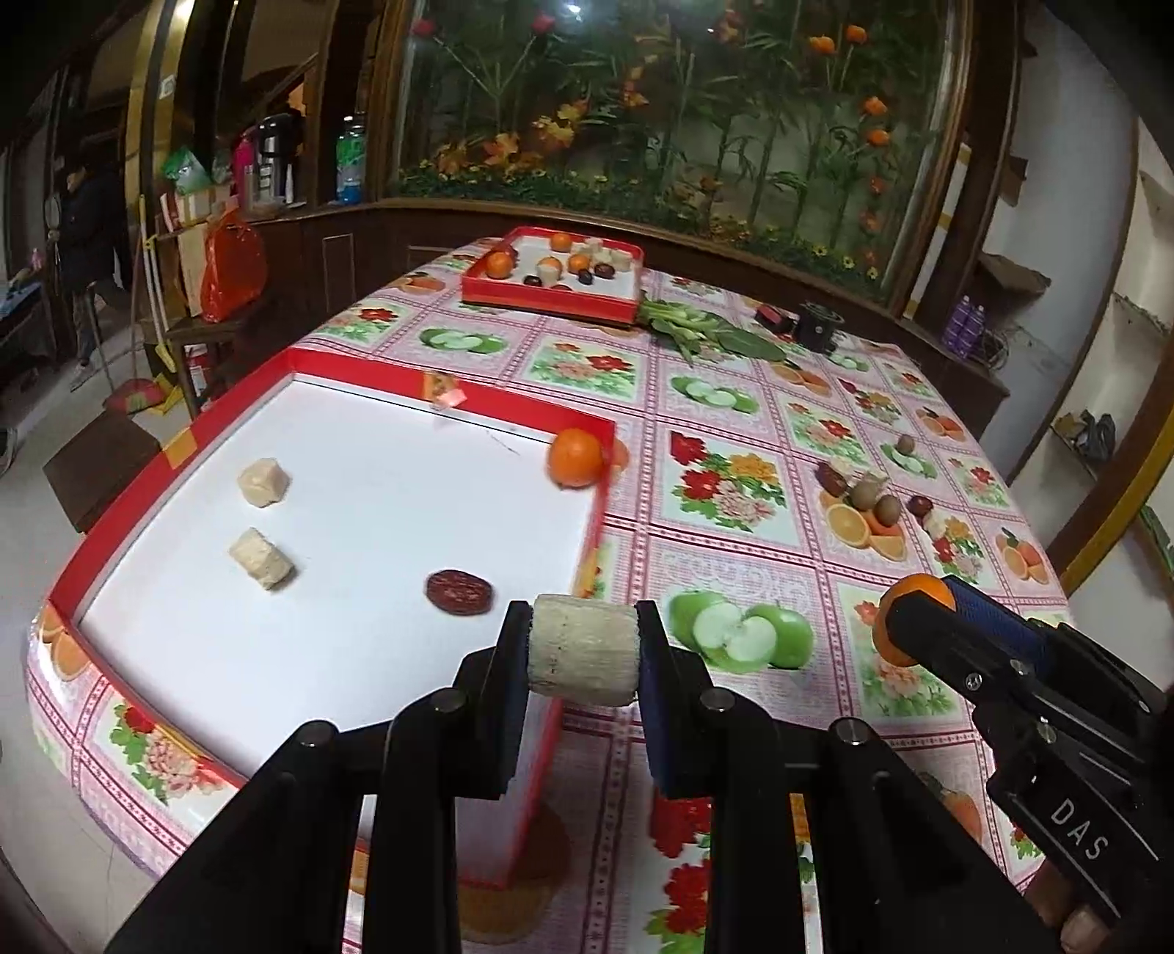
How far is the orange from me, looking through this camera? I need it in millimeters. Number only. 239
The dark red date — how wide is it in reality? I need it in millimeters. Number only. 19
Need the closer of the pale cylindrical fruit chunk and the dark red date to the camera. pale cylindrical fruit chunk
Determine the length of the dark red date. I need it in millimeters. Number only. 29
